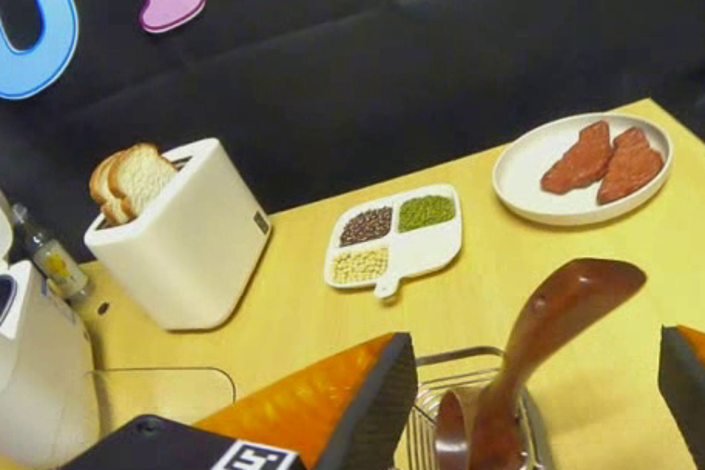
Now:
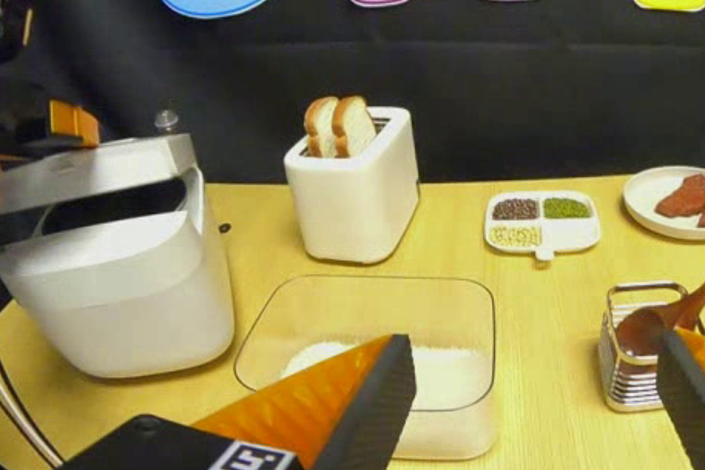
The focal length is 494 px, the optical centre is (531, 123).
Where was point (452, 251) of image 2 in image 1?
[296, 298]
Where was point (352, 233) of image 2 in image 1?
[174, 300]
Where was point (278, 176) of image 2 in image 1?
hidden
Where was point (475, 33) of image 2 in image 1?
[288, 22]
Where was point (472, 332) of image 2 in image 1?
hidden
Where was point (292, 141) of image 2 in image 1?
hidden
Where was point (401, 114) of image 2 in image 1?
[207, 147]
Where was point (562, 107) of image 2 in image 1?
[417, 79]
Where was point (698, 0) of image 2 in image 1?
out of view
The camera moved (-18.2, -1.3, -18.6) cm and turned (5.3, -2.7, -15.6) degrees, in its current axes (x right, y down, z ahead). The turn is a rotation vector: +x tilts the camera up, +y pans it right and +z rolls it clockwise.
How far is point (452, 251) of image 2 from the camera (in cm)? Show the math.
In image 1: (296, 298)
Lens distortion: too large to triangulate
Depth by eye: about 63.7 cm
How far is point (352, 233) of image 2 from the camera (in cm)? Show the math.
In image 1: (174, 300)
Lens distortion: too large to triangulate
Depth by eye: about 57.9 cm
